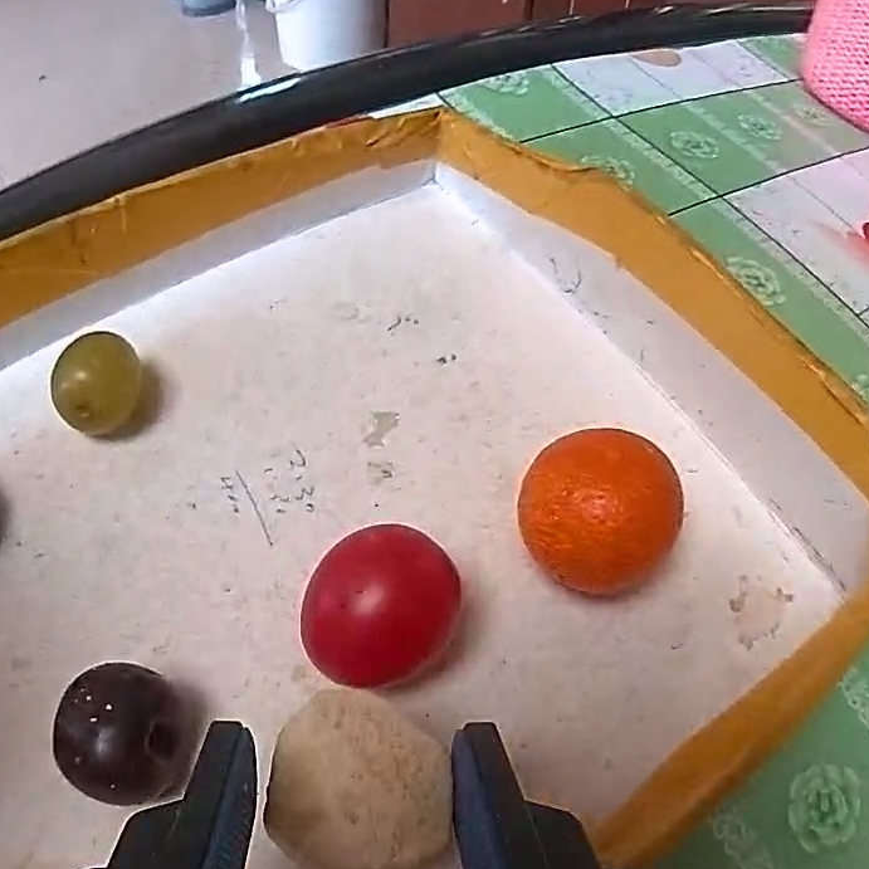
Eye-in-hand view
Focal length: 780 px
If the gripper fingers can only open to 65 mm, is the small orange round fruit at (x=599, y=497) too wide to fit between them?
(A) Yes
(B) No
(B) No

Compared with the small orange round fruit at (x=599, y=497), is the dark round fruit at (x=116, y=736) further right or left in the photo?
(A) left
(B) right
(A) left

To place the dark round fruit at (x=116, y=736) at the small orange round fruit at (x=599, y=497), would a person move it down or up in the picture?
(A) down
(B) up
(B) up

